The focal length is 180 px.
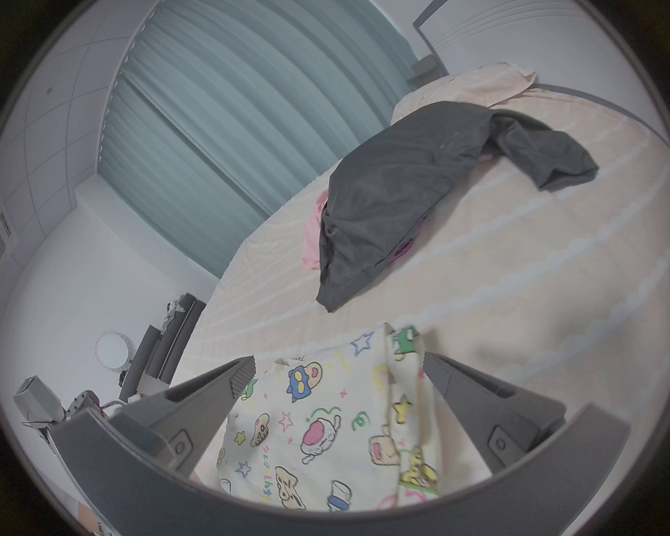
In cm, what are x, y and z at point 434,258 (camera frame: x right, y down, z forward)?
(12.4, -1.3, 20.6)

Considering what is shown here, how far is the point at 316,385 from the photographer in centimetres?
16.8

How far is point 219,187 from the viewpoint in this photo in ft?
4.78

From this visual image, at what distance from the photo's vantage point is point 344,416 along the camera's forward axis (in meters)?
0.13

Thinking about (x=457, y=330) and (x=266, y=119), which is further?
(x=266, y=119)

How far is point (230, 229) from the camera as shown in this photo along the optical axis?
5.906 feet

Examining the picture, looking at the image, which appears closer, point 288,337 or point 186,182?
point 288,337

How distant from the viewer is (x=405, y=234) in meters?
0.21

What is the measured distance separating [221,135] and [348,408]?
1.81 m

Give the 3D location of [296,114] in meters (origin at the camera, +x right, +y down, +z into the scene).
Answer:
(-0.270, -1.097, 1.036)

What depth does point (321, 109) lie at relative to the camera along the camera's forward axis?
3.285 feet

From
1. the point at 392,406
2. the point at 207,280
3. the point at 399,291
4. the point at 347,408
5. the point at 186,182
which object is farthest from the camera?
the point at 207,280

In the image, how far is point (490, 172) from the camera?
8.30 inches

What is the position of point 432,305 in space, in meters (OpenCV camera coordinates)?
(0.104, 0.038, 0.175)

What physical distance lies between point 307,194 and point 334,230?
2.456 ft

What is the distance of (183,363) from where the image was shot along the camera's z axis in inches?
28.05

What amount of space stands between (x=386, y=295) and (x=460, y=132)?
11.20 inches

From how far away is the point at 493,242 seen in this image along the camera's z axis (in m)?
0.16

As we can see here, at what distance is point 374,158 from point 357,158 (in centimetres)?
4.2

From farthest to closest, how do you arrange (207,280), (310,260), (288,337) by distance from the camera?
(207,280) → (310,260) → (288,337)

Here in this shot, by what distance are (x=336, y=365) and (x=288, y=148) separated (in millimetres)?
1508

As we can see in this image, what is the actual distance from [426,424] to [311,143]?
5.020 feet
